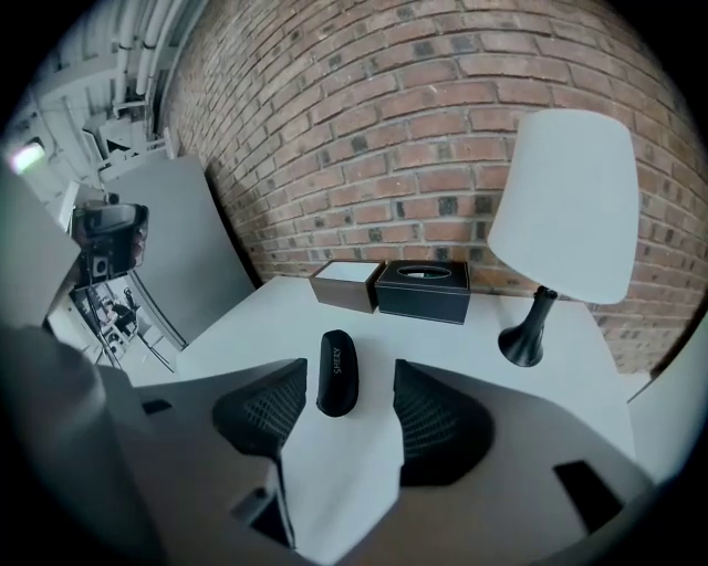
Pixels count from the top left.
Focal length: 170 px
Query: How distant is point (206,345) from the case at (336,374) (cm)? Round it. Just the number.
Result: 57
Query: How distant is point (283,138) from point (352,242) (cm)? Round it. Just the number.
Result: 40
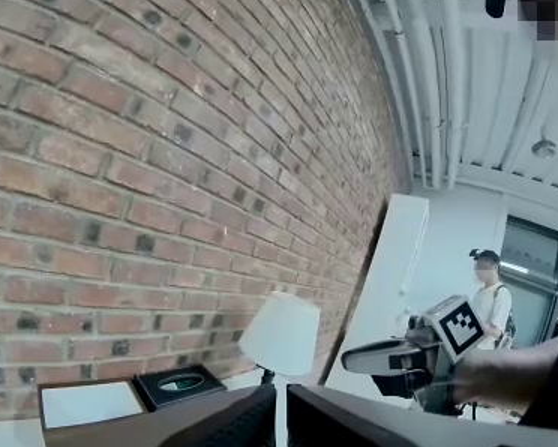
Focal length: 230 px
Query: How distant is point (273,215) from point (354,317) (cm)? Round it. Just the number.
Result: 114
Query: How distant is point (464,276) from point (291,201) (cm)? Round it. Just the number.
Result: 229
